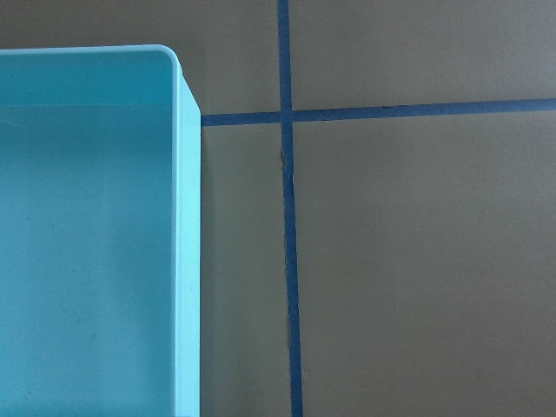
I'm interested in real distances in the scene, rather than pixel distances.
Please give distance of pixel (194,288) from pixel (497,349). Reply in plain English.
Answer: They're about 10.8in apart.
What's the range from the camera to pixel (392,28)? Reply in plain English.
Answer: Depth: 14.6in.
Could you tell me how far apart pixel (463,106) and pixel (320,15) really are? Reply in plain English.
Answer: Roughly 6.1in in a straight line.
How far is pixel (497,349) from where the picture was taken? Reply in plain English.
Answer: 14.0in or so.
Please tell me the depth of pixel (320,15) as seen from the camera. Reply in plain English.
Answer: About 14.7in.
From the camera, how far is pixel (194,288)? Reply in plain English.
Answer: It's roughly 13.6in from the lens.
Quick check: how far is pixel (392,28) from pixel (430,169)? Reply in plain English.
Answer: That's roughly 5.3in.
